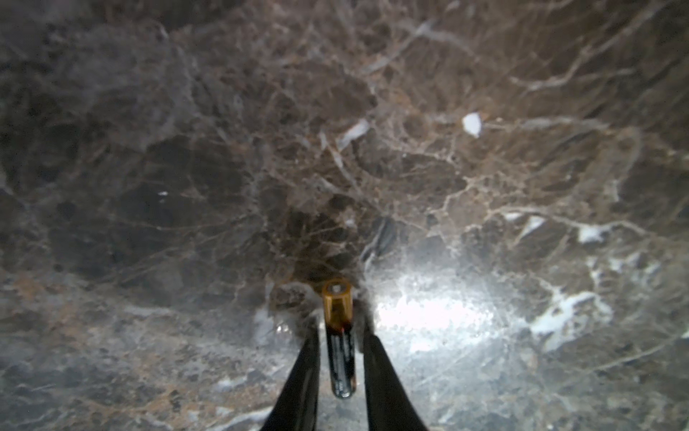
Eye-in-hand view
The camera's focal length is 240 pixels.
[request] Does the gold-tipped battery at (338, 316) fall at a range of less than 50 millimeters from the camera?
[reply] No.
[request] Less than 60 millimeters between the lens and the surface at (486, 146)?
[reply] No.
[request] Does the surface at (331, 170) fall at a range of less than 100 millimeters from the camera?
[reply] Yes.
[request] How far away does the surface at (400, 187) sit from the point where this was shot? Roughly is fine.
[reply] About 81 millimeters.
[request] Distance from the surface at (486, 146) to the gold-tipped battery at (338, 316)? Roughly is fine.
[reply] About 73 millimeters.
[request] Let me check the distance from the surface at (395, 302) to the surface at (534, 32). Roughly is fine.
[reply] About 92 millimeters.
